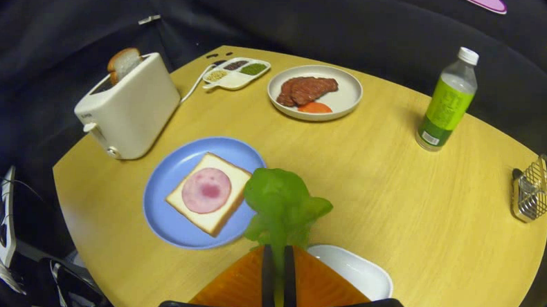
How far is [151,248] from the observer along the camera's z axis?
286 mm

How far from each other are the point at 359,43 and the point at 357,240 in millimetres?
569

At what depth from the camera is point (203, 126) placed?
46.3cm

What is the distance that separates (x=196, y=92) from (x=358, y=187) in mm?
483

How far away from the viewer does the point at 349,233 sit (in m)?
0.272

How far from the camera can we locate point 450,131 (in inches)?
11.67

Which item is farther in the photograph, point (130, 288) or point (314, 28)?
point (314, 28)

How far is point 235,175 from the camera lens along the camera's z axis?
12.57 inches

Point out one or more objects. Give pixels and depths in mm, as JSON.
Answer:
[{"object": "round light-wood table", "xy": [422, 206], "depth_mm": 277}, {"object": "black cloth wall", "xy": [317, 20], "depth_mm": 544}]

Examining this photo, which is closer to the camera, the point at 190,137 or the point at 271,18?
the point at 190,137

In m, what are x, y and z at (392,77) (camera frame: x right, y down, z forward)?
(0.334, -0.251, 0.550)

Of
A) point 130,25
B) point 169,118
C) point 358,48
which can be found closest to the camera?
point 169,118

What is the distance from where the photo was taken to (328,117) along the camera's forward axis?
0.410m

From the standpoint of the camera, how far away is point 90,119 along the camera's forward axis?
318 mm

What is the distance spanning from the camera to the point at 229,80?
55.9cm

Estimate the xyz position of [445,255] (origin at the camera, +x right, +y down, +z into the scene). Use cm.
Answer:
(23.8, 16.1, 21.6)

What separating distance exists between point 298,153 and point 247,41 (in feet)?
2.144

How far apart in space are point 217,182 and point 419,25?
60.3cm
